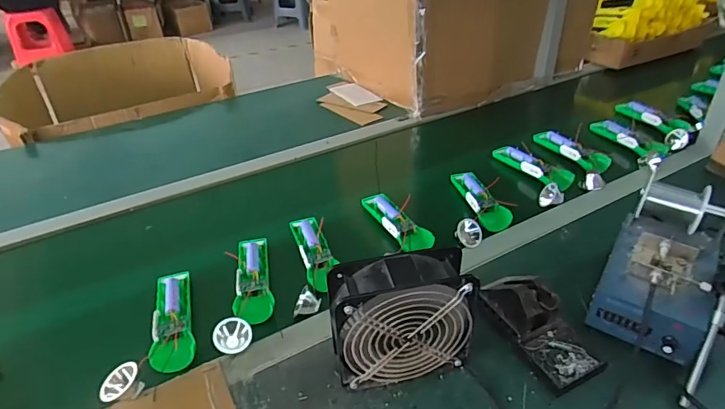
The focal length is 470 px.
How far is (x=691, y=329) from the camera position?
1.582 ft

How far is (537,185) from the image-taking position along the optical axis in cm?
77.0

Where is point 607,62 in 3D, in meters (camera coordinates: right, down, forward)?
(0.493, -0.286, 0.949)

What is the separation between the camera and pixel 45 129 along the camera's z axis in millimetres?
972

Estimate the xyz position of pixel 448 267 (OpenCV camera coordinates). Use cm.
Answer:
(8.9, 6.5, 48.6)

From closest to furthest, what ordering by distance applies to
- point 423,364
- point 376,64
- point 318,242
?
point 423,364 < point 318,242 < point 376,64

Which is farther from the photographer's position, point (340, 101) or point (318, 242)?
point (340, 101)

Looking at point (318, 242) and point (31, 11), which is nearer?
point (318, 242)

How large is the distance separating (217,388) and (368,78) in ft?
2.538

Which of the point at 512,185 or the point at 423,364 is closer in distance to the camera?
the point at 423,364

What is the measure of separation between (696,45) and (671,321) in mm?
678

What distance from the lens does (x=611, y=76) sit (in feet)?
3.314

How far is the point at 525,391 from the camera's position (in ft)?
1.664

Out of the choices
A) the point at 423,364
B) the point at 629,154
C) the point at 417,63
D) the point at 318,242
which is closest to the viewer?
the point at 423,364

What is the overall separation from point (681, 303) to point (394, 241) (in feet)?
1.188

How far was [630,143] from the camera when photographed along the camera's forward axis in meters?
0.761

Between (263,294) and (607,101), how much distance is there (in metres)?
0.840

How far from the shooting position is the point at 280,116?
1.078m

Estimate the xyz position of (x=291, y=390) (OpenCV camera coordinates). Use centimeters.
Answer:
(-7.9, 20.6, 52.3)

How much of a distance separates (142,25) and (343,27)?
77.87 inches

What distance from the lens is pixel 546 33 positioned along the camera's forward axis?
923mm

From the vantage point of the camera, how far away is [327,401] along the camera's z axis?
20.06 inches

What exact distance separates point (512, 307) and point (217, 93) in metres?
0.872
